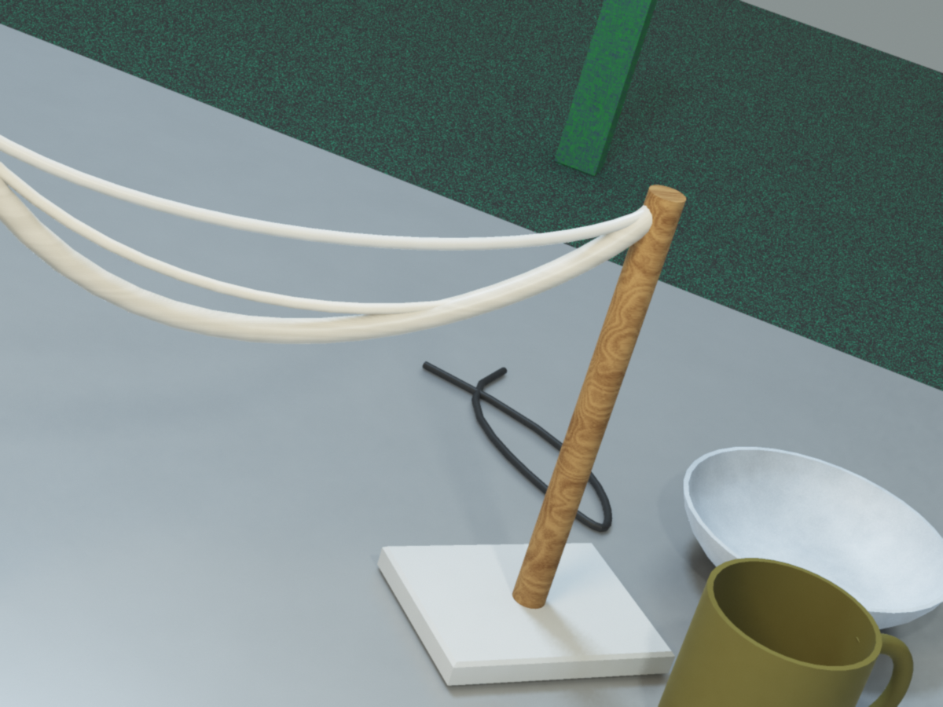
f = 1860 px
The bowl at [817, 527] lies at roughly 1.135 m from the camera.
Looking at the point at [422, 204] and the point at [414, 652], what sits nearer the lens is the point at [414, 652].
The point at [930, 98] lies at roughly 5.137 m from the camera.
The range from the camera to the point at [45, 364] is 1.080 m.
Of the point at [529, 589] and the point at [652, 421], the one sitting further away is the point at [652, 421].
